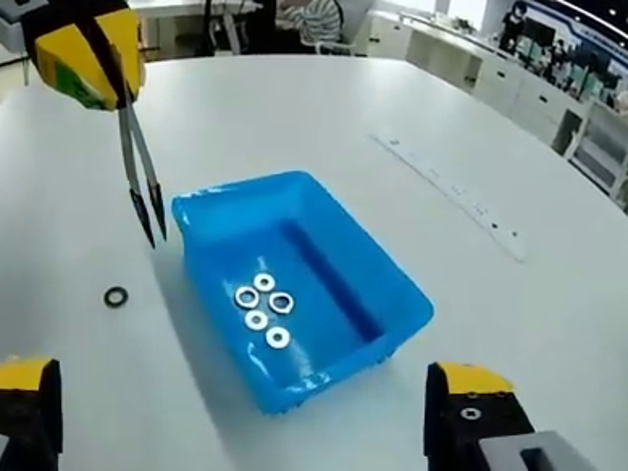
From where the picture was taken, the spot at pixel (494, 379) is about 0.094 m away.
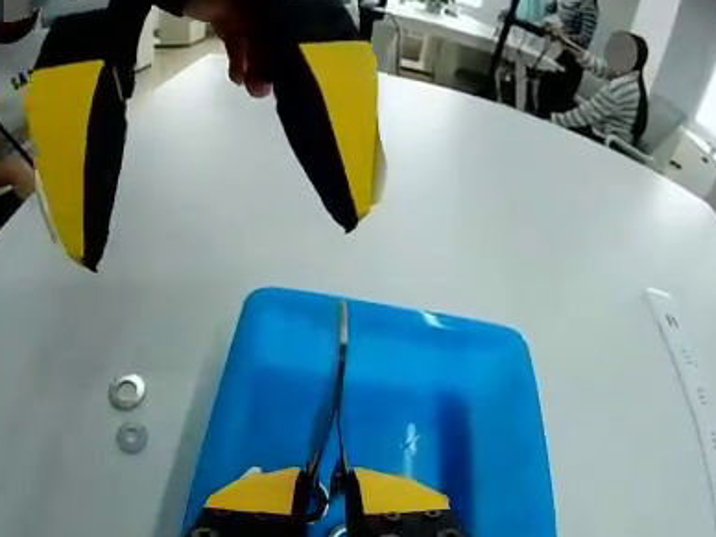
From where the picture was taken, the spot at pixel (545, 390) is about 0.208 m away.
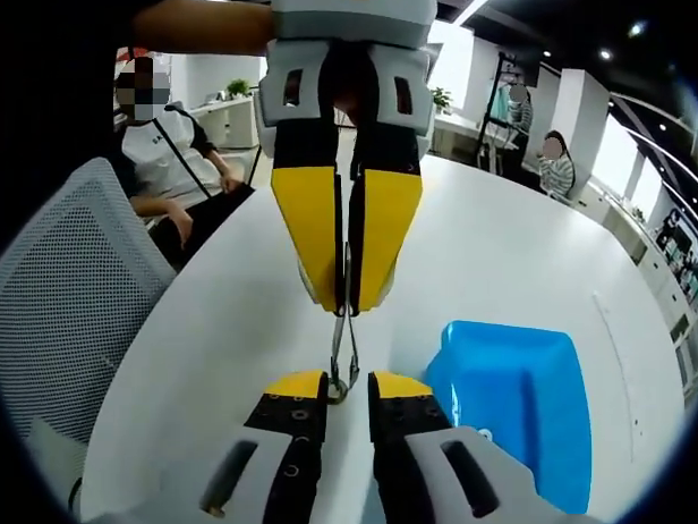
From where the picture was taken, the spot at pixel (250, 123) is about 2.562 m away.
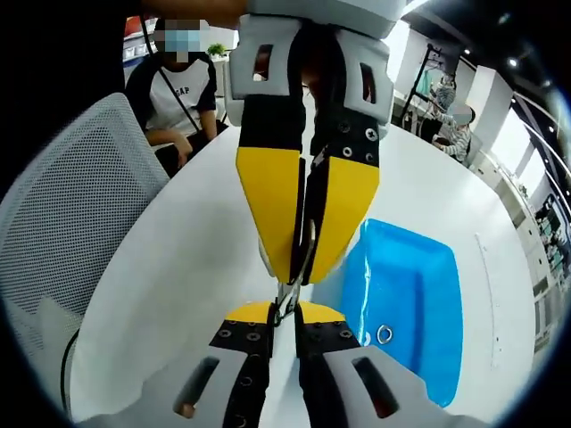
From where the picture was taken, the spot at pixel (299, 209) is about 0.062 m away.
